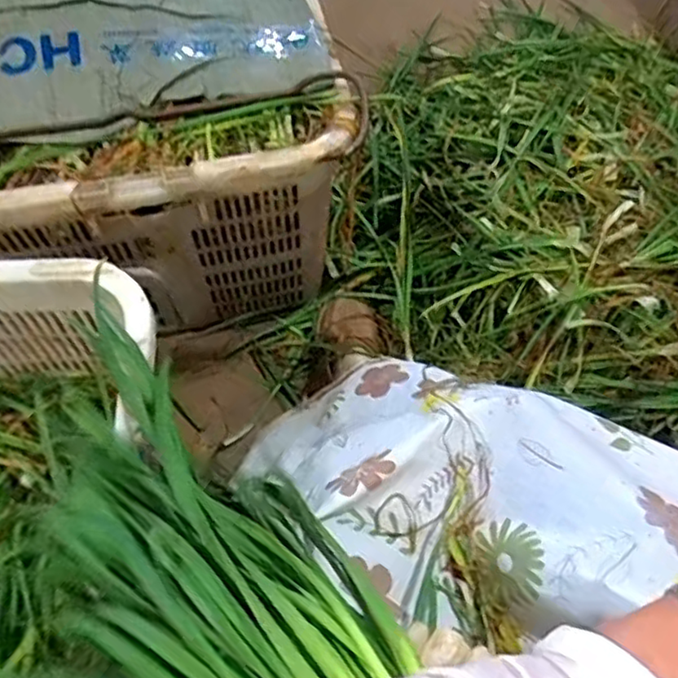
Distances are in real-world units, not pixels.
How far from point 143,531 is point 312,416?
1.224ft

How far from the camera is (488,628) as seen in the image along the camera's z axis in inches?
18.59

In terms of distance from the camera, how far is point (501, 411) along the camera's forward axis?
541mm

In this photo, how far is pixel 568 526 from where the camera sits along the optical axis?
47.5 centimetres

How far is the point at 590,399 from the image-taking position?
0.819m

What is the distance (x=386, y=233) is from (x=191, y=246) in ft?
1.004

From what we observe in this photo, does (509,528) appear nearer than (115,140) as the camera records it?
Yes

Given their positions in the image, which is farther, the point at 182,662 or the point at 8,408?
the point at 8,408

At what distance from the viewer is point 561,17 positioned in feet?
4.269

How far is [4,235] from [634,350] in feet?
2.435

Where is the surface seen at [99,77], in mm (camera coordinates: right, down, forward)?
(-258, -283, 719)

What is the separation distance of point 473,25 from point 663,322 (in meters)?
0.806

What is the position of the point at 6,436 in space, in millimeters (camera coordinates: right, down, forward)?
(-352, 103, 708)

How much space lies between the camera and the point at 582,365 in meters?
0.818

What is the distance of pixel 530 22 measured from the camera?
1298 millimetres

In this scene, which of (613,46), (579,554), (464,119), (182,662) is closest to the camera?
(182,662)

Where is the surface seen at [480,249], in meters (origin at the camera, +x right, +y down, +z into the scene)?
(0.192, -0.120, 0.874)

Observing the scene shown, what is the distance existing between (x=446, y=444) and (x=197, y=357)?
520 mm

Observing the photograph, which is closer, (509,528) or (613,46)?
(509,528)

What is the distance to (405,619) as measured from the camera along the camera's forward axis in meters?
0.460

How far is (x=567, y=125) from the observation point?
93.6cm

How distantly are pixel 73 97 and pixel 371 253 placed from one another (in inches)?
16.88

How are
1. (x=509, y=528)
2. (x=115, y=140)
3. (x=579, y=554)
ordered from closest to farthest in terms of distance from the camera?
(x=579, y=554)
(x=509, y=528)
(x=115, y=140)
